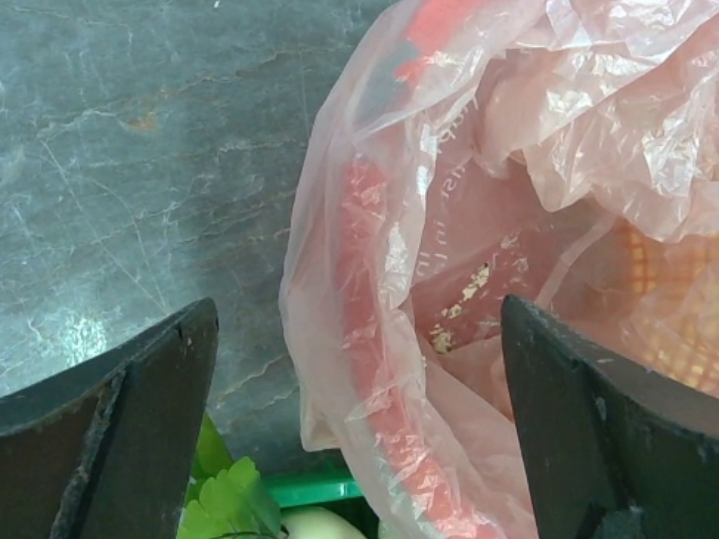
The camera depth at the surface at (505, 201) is 0.34 m.
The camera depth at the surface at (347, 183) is 0.16 m.
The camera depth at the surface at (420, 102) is 0.17 m.
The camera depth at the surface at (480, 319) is 0.38 m.
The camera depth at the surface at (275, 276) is 0.38 m.
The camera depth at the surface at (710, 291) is 0.26 m.
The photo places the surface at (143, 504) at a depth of 0.10 m.
